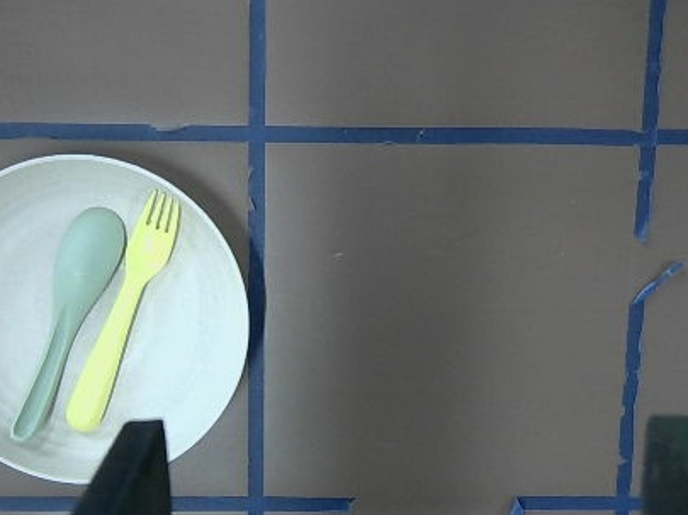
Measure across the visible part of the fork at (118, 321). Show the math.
True size ≈ 15.5 cm
Endpoints: (74, 427), (171, 196)
Apparent size = sqrt((171 - 74)^2 + (427 - 196)^2) = 251 px
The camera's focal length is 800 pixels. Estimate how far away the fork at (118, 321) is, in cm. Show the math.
Depth = focal length * true size / apparent size = 800 * 15.5 / 251 = 49.4 cm
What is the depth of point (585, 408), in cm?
50.6
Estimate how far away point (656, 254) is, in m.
0.492
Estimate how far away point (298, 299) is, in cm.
49.3
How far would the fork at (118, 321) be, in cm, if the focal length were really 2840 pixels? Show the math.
Depth = focal length * true size / apparent size = 2840 * 15.5 / 251 = 175.4 cm
